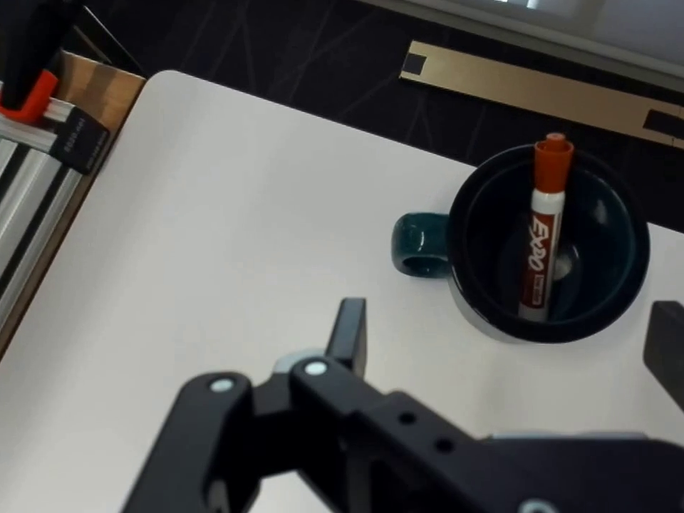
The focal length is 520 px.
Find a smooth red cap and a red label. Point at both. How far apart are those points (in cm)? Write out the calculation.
Smooth red cap: pixel (553, 148), depth: about 25.9 cm
Red label: pixel (543, 219), depth: about 27.7 cm
Offset in the image plane: about 3.4 cm
Depth offset = 27.7 - 25.9 = 1.8 cm
Total distance = sqrt(offset in the image plane^2 + depth offset^2) = sqrt(3.4^2 + 1.8^2) = 3.8 cm
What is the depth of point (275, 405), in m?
0.111
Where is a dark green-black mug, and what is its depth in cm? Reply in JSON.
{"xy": [464, 244], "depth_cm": 26.9}
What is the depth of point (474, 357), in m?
0.345
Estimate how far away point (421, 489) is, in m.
0.079
